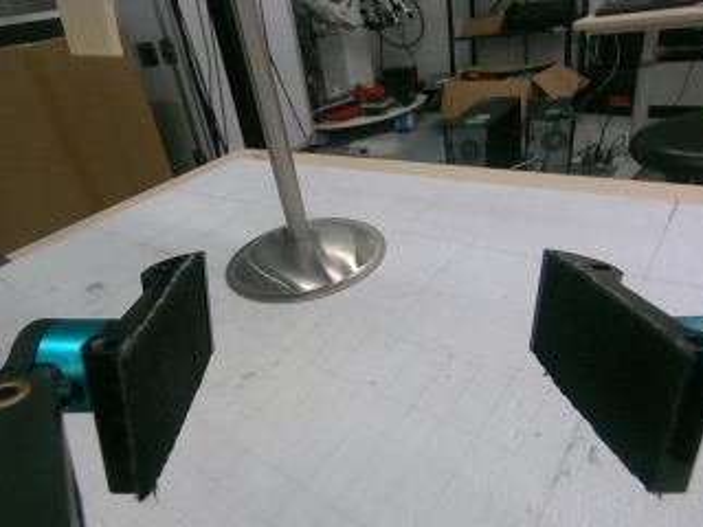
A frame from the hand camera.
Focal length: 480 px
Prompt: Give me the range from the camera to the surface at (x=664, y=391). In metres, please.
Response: 0.07

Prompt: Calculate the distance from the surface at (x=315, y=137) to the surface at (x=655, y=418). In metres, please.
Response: 2.85

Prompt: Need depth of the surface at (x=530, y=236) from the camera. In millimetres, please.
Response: 414

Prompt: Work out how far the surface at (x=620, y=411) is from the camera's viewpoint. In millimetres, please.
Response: 80

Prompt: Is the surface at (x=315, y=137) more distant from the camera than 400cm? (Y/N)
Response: N

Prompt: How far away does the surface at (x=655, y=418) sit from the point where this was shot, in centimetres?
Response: 7

